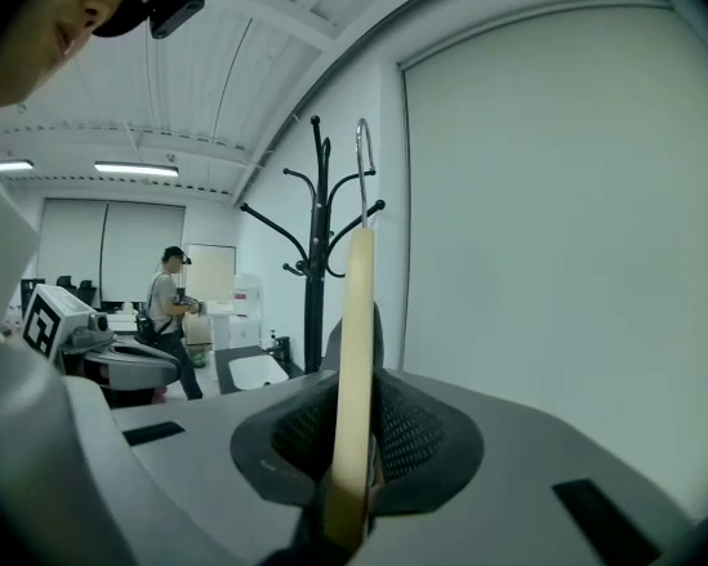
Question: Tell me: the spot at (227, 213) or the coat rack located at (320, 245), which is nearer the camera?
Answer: the coat rack located at (320, 245)

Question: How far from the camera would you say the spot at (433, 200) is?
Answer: 70.8 centimetres

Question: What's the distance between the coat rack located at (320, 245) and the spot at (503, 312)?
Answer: 59.6 centimetres

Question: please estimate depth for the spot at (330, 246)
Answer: 48.8 centimetres

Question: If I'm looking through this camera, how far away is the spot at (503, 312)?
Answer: 52.8 centimetres

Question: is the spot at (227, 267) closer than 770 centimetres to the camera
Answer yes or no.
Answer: yes

